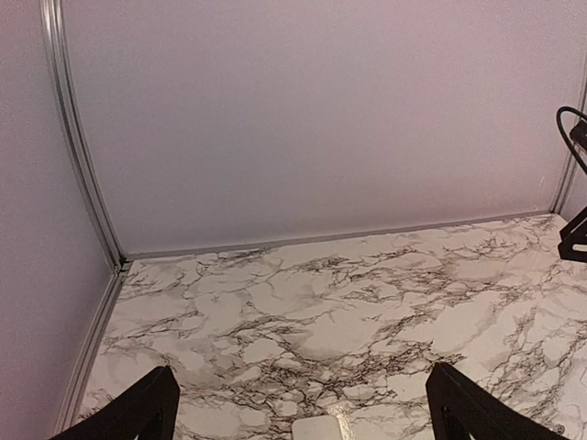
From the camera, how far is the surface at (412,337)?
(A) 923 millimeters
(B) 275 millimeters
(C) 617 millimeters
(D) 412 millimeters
(D)
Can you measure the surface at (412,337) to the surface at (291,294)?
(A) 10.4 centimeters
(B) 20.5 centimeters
(B)
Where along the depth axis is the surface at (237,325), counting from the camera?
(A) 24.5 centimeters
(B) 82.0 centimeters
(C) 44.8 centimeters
(C)
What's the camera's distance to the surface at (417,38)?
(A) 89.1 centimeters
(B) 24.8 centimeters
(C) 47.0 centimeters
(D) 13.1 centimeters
(C)
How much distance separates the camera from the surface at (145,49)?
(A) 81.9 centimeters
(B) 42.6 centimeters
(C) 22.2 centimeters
(B)
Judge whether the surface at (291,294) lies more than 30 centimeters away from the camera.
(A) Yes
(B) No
(A)
